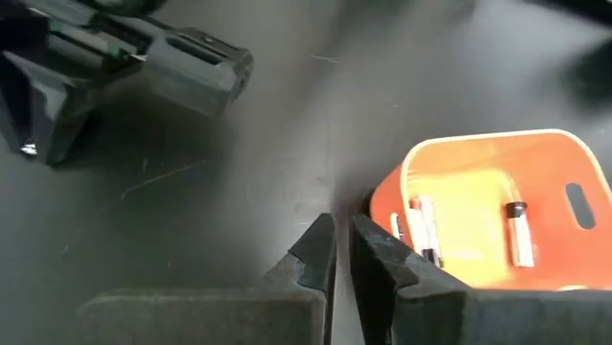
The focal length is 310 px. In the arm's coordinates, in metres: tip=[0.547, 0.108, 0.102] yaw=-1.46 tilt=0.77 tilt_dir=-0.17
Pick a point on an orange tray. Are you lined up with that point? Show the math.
Orange tray: at (450, 168)
Going straight down, the gripper lands at: (285, 256)
Gap right in the image ≈ 0.118 m
Gap up in the image ≈ 0.065 m
Image right, in the arm's axes = (cos(yaw), sin(yaw)) = (cos(-1.46), sin(-1.46)) = (0.111, -0.994)
Image up, in the arm's axes = (-sin(yaw), cos(yaw)) = (0.994, 0.111)
Move = gap right × image right + gap up × image up = 0.118 × (0.111, -0.994) + 0.065 × (0.994, 0.111) = (0.078, -0.110) m
New position = tip + move = (0.547, 0.108) + (0.078, -0.110) = (0.625, -0.002) m
Length of the move = √(0.078² + (-0.110)²) = 0.135 m
Lined up (within 0.02 m)? 0.135 ≥ 0.02, so no
